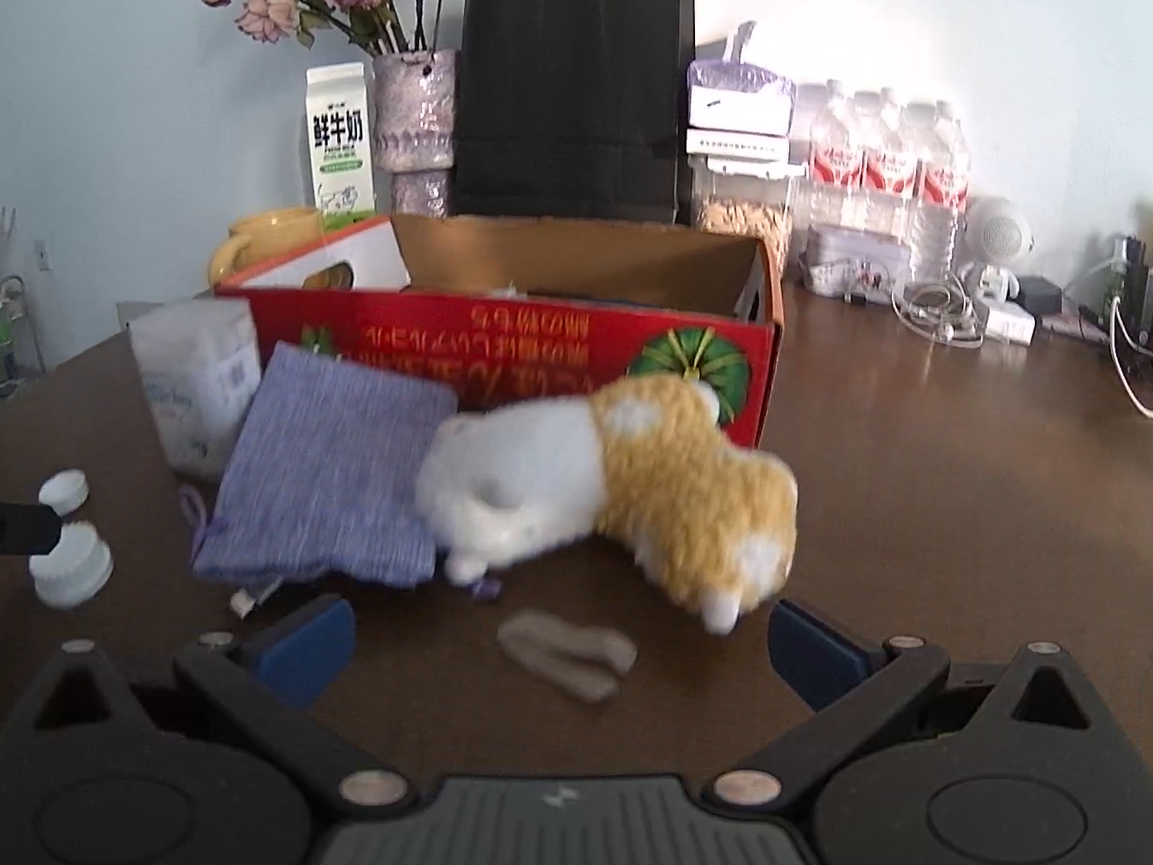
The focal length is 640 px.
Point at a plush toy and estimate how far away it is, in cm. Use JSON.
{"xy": [614, 485], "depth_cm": 21.7}
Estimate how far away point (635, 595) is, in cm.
22.8
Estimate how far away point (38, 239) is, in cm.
119.8
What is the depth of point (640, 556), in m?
0.217
